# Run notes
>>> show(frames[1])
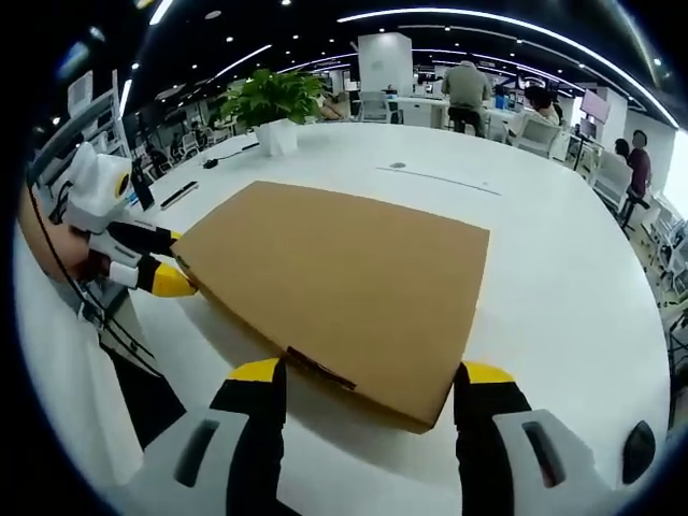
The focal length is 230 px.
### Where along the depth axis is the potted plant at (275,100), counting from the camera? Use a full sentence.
The picture puts the potted plant at (275,100) at a depth of 530mm.

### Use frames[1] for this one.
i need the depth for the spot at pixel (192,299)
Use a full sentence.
By my estimate, the spot at pixel (192,299) is 250mm from the camera.

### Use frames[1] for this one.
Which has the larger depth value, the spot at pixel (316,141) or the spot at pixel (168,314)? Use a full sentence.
Between the spot at pixel (316,141) and the spot at pixel (168,314), the greater distance from the camera belongs to the spot at pixel (316,141).

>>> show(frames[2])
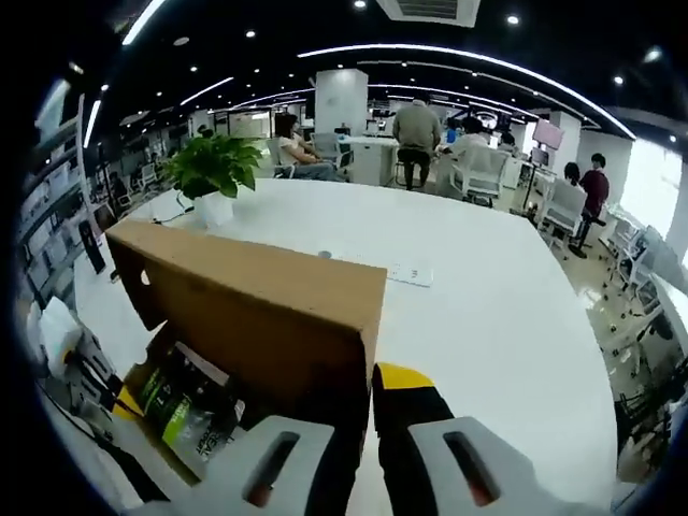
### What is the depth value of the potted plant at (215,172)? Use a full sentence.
In this image, the depth of the potted plant at (215,172) is roughly 534mm.

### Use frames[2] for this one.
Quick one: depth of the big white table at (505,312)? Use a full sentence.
Seen from the camera, the big white table at (505,312) lies at a depth of 376mm.

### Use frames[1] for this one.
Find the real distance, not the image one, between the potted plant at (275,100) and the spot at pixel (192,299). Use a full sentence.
The actual distance between the potted plant at (275,100) and the spot at pixel (192,299) is close to 618mm.

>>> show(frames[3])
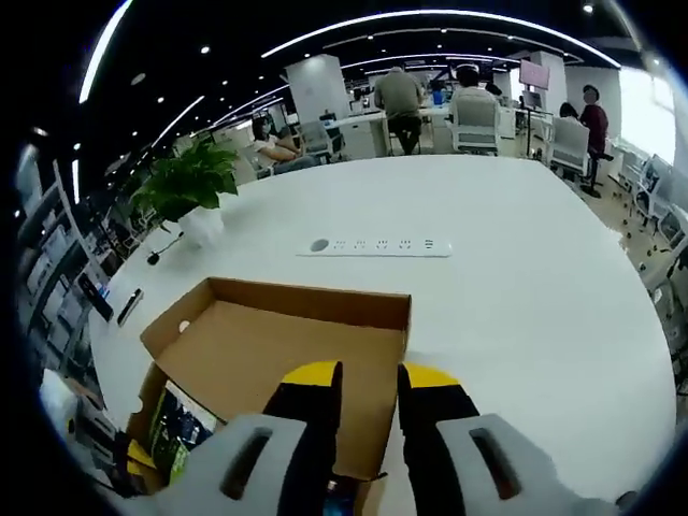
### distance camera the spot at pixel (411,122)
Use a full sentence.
From where the picture was taken, the spot at pixel (411,122) is about 2124mm away.

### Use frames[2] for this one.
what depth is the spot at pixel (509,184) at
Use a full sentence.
In camera coordinates, the spot at pixel (509,184) has a depth of 4244mm.

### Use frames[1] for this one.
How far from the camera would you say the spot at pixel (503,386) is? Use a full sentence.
Seen from the camera, the spot at pixel (503,386) lies at a depth of 74mm.

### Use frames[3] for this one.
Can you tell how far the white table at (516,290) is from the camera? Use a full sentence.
The depth of the white table at (516,290) is 269mm.

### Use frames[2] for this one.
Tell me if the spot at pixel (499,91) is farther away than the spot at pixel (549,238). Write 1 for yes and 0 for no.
1

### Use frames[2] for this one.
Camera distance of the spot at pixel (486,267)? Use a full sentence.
From the lens, the spot at pixel (486,267) is about 501mm away.

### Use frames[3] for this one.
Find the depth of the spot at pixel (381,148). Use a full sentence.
From the lens, the spot at pixel (381,148) is about 3063mm away.

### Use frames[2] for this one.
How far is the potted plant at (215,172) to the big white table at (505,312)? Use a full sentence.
The Euclidean distance from the potted plant at (215,172) to the big white table at (505,312) measures 822mm.

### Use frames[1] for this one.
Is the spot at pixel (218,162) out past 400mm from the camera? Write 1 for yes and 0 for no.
1

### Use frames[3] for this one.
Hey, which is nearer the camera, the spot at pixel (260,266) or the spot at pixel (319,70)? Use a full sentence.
Of the spot at pixel (260,266) and the spot at pixel (319,70), the camera is closer to the spot at pixel (260,266).

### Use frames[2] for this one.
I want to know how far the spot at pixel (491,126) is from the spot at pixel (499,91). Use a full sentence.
The straight-line distance between the spot at pixel (491,126) and the spot at pixel (499,91) is 3580mm.

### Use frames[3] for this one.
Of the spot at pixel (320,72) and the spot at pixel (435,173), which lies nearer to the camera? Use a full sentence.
Of the spot at pixel (320,72) and the spot at pixel (435,173), the camera is closer to the spot at pixel (435,173).

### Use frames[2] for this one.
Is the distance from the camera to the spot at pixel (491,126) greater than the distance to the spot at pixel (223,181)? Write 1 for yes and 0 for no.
1

